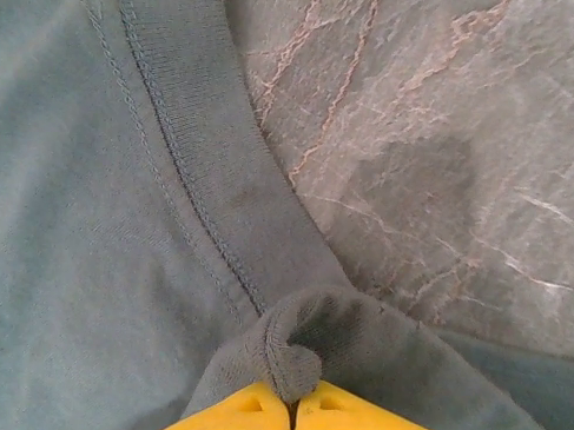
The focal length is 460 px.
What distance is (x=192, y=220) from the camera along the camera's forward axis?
0.392 feet

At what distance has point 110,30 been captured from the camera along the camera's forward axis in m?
0.12

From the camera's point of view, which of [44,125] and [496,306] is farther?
[44,125]

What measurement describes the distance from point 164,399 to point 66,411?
0.03 meters

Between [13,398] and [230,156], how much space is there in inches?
3.95

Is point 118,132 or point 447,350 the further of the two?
point 118,132

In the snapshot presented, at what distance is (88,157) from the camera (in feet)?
0.42

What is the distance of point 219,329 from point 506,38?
98mm

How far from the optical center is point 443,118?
109mm

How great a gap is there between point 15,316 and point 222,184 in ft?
0.25

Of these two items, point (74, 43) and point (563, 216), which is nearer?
point (563, 216)

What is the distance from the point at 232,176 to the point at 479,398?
79mm

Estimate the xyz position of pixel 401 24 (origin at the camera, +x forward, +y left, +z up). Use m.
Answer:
(0.110, -0.027, 0.045)

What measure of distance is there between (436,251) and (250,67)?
0.217ft

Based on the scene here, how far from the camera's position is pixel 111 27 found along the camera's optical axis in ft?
0.40

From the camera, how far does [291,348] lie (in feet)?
0.29

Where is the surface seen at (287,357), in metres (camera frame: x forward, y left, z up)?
(0.087, 0.000, -0.027)

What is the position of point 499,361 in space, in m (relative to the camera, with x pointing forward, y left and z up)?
(0.108, -0.051, -0.035)

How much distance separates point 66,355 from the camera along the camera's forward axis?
13.2 centimetres

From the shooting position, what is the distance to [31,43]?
5.08 inches

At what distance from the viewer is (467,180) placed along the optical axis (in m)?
0.11
